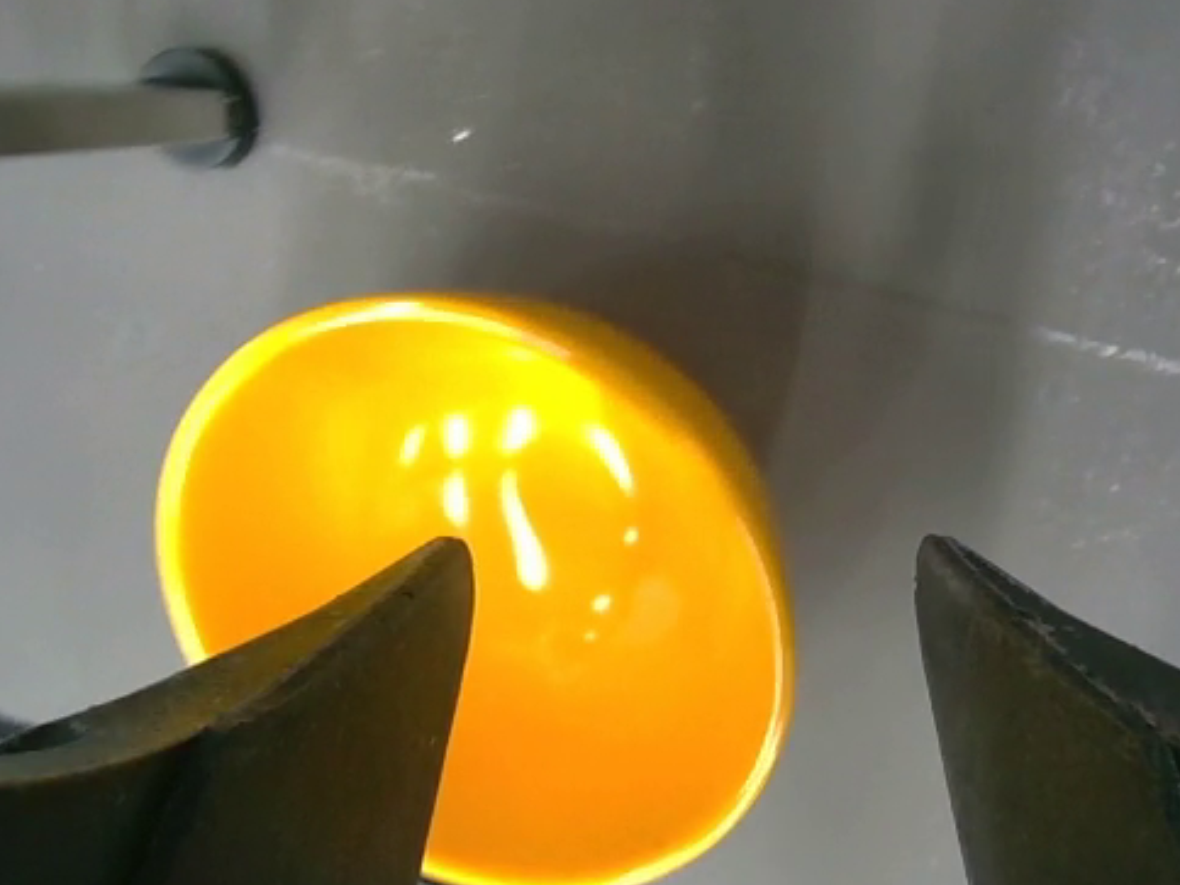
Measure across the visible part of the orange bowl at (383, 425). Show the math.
Actual size ≈ 10.6 cm
Edges: (245, 346), (751, 801)
Size in pixels = √((751 - 245)² + (801 - 346)²) = 680 px
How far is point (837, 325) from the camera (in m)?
0.183
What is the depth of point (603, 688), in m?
0.190
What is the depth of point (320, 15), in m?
0.184
